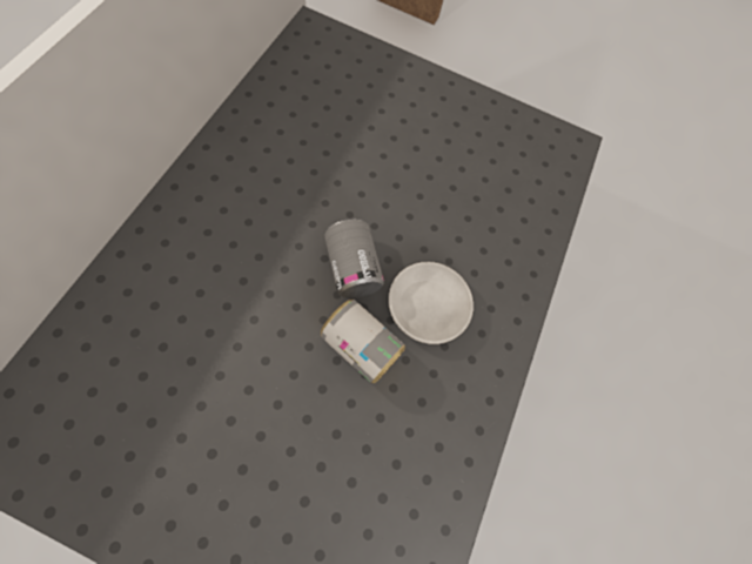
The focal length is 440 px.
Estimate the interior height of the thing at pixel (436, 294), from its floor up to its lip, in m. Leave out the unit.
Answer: 0.03
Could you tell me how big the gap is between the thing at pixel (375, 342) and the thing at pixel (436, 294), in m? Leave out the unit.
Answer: 0.02
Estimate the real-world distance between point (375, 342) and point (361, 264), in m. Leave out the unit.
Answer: 0.12
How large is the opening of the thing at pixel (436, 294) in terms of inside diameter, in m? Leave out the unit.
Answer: 0.13
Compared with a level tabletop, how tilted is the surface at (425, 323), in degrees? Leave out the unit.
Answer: 0
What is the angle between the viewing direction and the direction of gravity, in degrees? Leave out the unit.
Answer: 23
